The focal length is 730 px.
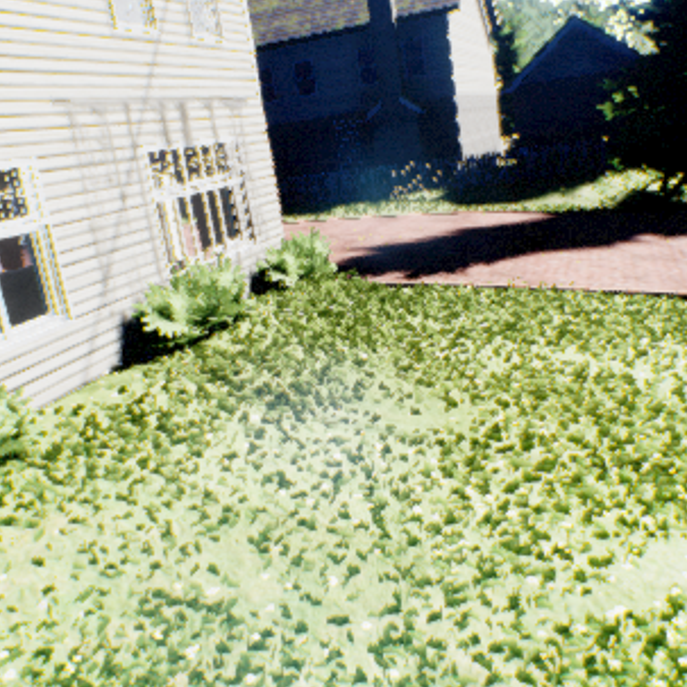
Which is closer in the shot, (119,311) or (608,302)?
(119,311)

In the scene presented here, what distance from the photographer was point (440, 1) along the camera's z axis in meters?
28.7

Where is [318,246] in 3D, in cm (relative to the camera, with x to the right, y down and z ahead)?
(-49, -203, 1475)

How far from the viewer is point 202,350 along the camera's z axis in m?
9.93

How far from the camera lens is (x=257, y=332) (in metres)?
9.94

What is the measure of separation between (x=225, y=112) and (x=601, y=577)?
1007 centimetres

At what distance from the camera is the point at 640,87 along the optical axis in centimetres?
2074

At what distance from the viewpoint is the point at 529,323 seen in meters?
11.7

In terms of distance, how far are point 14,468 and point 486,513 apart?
4.48 metres

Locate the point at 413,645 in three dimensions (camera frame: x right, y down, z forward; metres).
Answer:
(0.47, 1.99, 4.94)

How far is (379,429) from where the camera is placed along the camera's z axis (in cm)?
792

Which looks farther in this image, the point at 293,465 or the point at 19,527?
the point at 293,465

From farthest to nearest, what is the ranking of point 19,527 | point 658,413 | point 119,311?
1. point 119,311
2. point 658,413
3. point 19,527

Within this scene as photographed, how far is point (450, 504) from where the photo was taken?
259 inches

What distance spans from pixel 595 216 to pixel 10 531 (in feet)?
64.2

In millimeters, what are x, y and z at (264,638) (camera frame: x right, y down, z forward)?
(-530, 1977, 5045)

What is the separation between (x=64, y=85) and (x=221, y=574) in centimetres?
659

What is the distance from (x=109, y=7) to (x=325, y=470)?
720 centimetres

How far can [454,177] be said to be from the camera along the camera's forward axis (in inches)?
1090

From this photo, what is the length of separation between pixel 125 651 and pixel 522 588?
283 cm

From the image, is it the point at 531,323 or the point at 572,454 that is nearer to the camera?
the point at 572,454

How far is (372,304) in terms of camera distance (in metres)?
12.1

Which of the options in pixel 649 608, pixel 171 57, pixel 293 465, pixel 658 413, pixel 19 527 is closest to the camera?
pixel 649 608
